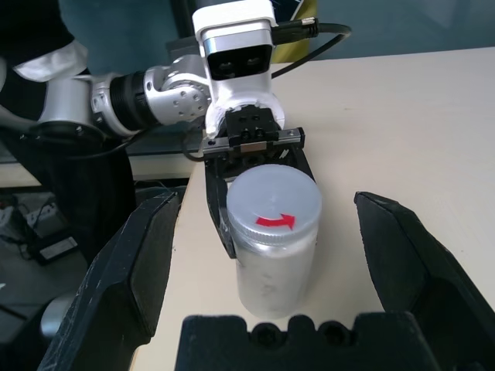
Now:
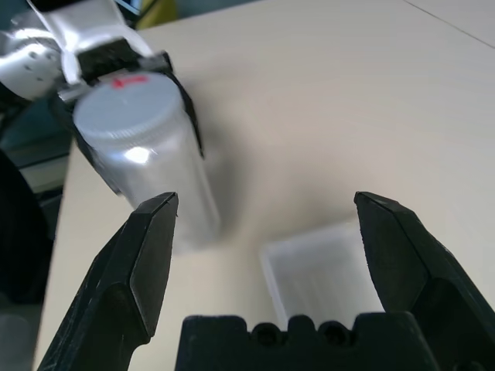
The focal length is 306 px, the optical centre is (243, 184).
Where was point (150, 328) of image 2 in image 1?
on the gripper
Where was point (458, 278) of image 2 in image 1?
on the gripper
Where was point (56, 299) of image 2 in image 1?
hidden
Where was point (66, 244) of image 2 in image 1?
hidden
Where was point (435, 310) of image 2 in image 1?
on the gripper
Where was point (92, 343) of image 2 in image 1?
on the gripper
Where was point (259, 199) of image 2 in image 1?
[351, 271]
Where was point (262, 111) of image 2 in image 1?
[371, 173]
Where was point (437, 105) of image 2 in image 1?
out of view
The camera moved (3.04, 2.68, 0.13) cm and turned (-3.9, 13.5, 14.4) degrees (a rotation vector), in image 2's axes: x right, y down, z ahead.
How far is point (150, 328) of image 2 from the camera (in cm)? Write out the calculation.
Match in image 1: it moves with the camera, so can't triangulate
Depth ≈ 8.6 cm
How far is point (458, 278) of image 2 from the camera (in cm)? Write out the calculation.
Match in image 1: it moves with the camera, so can't triangulate
Depth ≈ 7.3 cm
